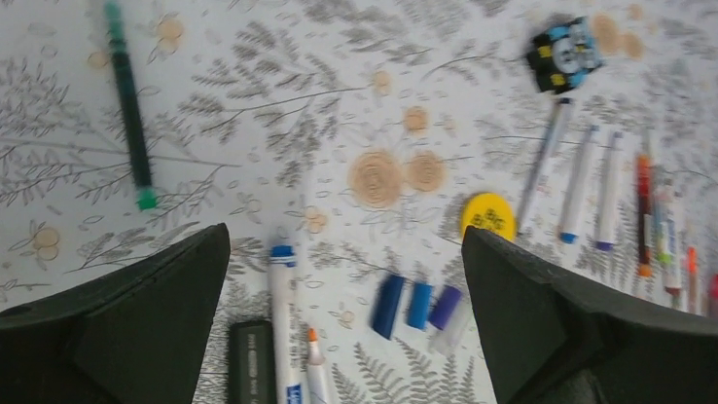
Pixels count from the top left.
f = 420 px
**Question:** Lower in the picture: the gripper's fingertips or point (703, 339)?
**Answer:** point (703, 339)

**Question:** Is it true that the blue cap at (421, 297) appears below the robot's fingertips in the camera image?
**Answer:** yes

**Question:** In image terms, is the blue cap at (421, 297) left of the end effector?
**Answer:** no

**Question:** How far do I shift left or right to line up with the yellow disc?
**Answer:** 10.6cm right

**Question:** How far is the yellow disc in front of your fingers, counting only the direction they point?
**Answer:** about 10.7cm

